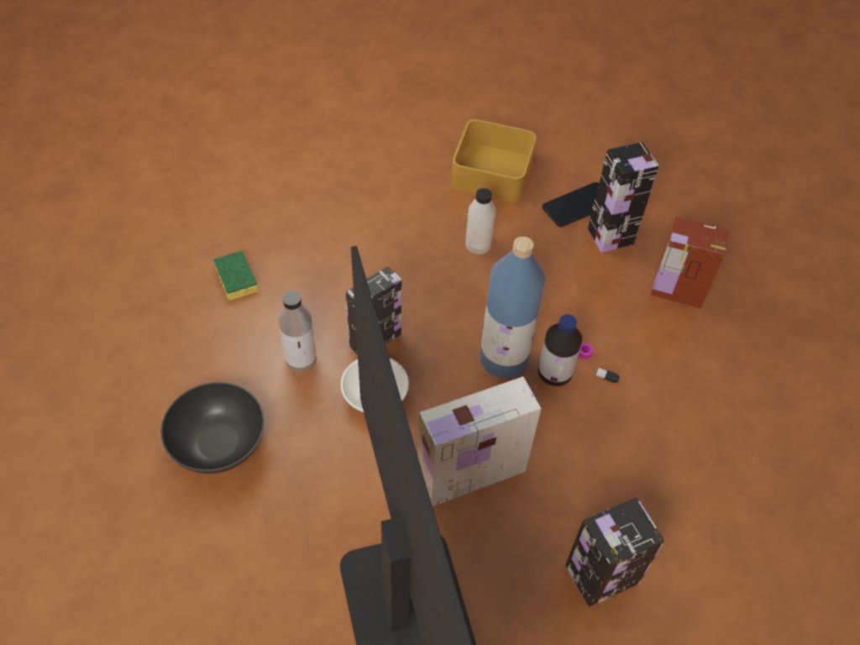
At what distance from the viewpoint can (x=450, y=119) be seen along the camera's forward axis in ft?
6.59

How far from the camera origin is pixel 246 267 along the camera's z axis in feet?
5.59

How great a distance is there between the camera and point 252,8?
7.307ft

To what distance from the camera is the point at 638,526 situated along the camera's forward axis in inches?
49.80

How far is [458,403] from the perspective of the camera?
4.373 ft

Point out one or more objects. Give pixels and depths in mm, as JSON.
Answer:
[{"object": "bottle", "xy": [511, 311], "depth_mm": 1447}]

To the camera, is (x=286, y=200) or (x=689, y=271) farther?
(x=286, y=200)

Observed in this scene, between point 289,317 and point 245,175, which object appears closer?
point 289,317

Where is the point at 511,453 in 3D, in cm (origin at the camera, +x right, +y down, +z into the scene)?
(12.7, 20.6, 141.7)

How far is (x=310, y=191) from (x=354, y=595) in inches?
33.93

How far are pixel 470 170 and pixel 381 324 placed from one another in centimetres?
42.8

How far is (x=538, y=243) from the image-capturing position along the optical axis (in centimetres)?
179.7

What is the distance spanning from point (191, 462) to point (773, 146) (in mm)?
1399

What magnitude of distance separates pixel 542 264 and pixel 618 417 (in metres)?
0.36

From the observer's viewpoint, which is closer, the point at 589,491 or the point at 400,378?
the point at 589,491

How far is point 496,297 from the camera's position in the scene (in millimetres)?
1443

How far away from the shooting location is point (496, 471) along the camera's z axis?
144.9cm

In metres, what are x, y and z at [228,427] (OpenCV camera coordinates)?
(-0.342, 0.177, 1.526)
